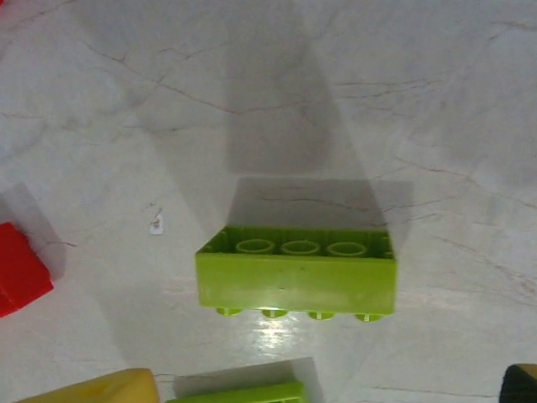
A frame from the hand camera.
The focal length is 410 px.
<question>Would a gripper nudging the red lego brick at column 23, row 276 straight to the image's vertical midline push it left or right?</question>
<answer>right</answer>
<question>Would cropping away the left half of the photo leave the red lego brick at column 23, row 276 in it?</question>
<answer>no</answer>
